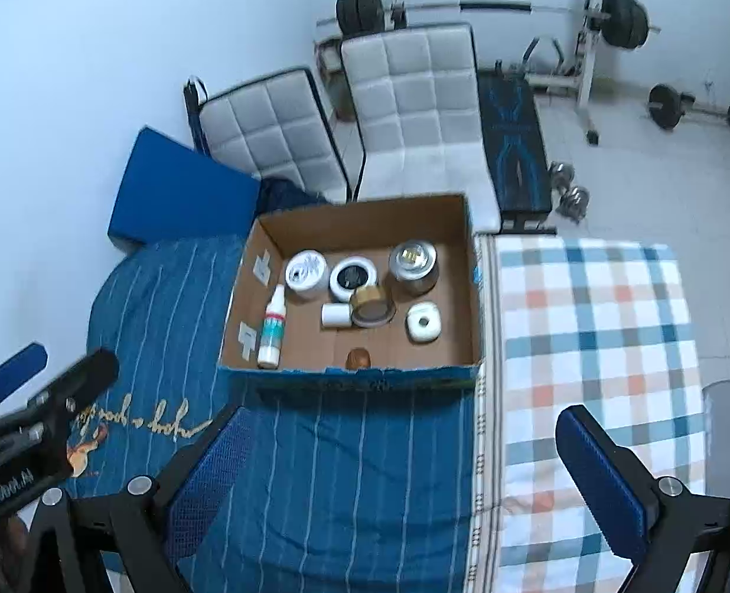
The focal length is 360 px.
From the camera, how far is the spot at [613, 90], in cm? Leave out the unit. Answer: 161.7
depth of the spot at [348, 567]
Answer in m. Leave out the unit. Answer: 0.381
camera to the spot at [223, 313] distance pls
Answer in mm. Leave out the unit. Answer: 612
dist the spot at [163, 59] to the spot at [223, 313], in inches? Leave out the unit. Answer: 30.6
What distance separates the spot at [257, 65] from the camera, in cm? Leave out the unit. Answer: 118.1
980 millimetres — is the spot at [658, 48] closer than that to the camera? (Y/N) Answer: N.
